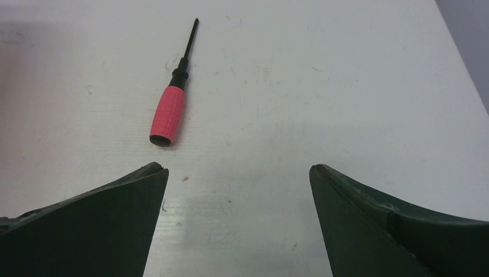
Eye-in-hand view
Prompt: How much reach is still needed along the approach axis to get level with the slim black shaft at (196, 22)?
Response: 201 mm

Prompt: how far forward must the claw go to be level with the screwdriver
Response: 68 mm

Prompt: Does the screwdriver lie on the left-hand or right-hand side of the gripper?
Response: Left

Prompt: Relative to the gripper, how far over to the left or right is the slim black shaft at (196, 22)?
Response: 49 mm left

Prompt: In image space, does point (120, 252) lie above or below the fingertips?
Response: Below

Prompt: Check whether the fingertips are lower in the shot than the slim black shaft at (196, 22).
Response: Yes

